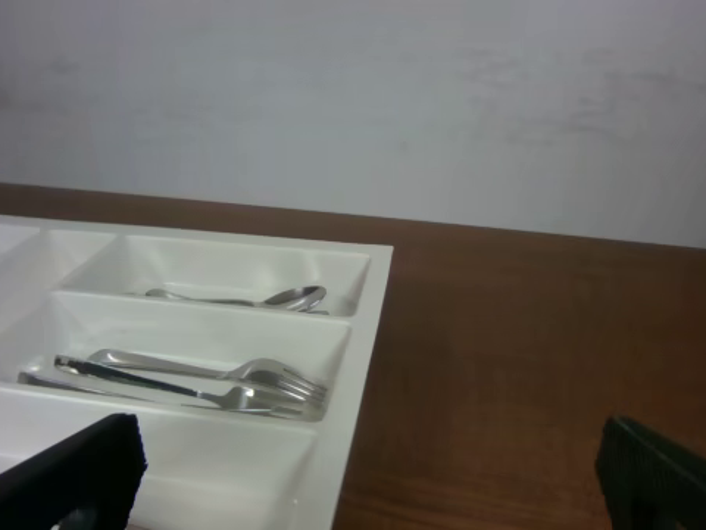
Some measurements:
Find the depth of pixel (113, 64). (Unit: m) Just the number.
0.630

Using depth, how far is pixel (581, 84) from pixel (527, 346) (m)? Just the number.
0.323

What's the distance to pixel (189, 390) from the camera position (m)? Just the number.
0.346

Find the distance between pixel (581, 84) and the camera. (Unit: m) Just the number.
0.529

